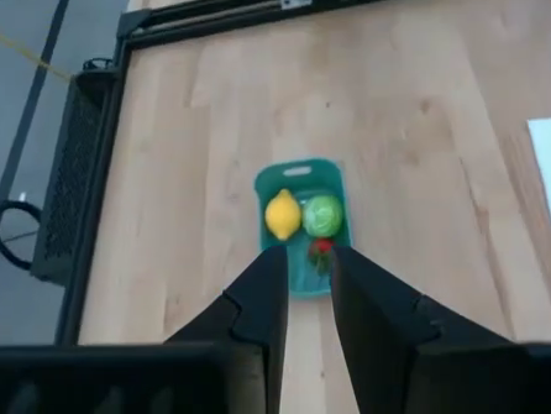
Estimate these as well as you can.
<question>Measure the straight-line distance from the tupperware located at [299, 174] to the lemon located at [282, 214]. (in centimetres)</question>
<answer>5.7 cm</answer>
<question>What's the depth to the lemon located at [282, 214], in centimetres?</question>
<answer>45.4 cm</answer>
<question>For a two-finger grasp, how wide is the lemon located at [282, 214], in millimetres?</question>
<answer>45 mm</answer>
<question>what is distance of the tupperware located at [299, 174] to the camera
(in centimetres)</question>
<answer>48.0 cm</answer>
